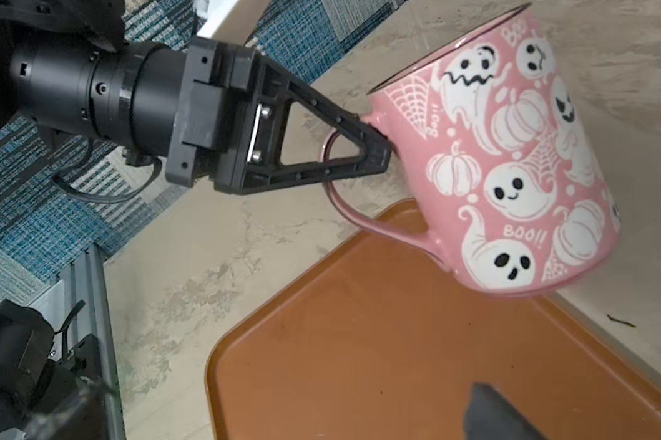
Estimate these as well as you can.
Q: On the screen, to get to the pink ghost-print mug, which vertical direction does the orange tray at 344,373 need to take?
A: Up.
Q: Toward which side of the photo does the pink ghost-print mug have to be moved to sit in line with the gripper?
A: Left.
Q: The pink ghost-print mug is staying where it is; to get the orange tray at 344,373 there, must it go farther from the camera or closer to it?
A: Closer.
